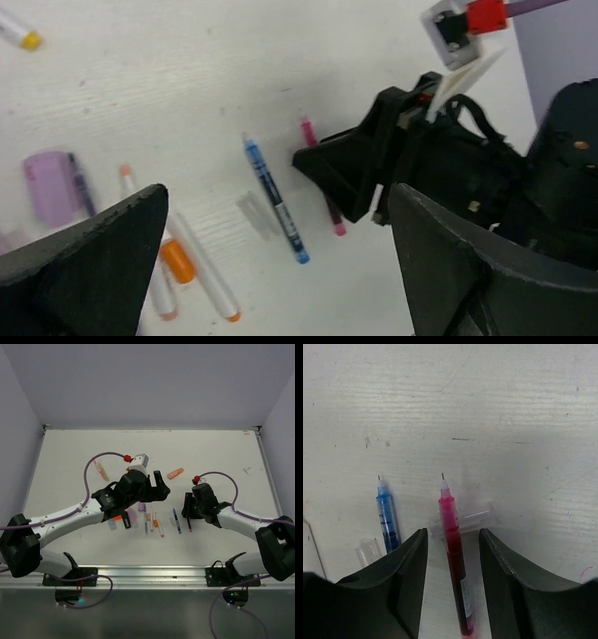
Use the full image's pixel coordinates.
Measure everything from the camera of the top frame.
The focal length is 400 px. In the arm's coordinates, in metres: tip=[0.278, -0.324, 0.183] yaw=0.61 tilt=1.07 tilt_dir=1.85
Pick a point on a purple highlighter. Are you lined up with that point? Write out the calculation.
Purple highlighter: at (50, 186)
Where the gripper would land, going straight down: (169, 187)
Error right in the picture ≈ -0.074 m
Error up in the picture ≈ 0.001 m
Picture right, in the arm's axes = (cos(yaw), sin(yaw)) = (cos(0.61), sin(0.61)) = (0.820, 0.573)
Picture up, in the arm's axes = (-sin(yaw), cos(yaw)) = (-0.573, 0.820)
Move = error right × picture right + error up × picture up = -0.074 × (0.820, 0.573) + 0.001 × (-0.573, 0.820) = (-0.061, -0.042) m
New position = tip + move = (0.278, -0.324) + (-0.061, -0.042) = (0.217, -0.366) m
Distance to move = √((-0.061)² + (-0.042)²) = 0.074 m
Lined up (within 0.02 m)? 0.074 ≥ 0.02, so no
